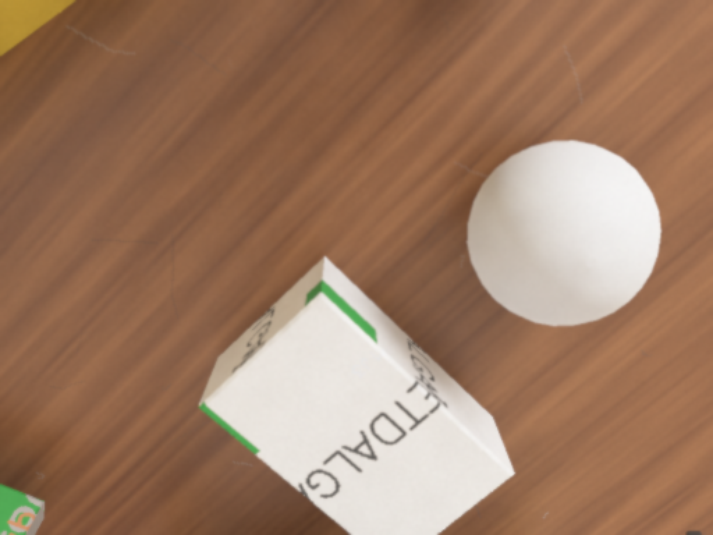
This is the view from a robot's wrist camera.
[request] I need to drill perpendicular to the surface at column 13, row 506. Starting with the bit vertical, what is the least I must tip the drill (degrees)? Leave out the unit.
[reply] 52
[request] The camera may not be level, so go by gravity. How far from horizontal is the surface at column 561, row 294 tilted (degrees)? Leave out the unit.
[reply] 24
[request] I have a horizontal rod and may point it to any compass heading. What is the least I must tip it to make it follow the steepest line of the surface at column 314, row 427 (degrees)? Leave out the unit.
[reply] 0
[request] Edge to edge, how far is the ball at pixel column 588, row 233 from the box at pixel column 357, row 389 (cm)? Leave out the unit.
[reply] 2.5
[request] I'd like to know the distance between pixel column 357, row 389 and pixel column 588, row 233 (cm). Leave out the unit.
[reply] 6.0
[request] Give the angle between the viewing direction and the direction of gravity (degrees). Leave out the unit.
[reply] 19
